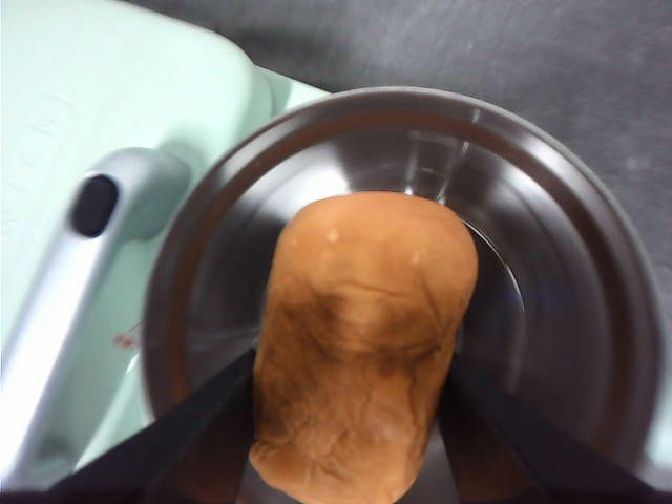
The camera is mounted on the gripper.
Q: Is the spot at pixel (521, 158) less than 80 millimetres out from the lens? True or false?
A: false
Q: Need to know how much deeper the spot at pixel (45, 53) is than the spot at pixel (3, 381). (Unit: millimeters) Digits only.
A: 48
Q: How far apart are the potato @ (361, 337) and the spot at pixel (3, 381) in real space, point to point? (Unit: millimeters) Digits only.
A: 144
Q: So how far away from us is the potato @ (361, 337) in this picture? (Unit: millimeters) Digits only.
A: 98
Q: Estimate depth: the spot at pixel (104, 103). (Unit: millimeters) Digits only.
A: 205
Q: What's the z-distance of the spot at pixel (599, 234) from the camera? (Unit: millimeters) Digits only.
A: 139
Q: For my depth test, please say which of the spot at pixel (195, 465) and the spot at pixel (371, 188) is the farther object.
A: spot at pixel (371, 188)
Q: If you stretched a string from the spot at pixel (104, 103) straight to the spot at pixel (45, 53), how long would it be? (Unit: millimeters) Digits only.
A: 42
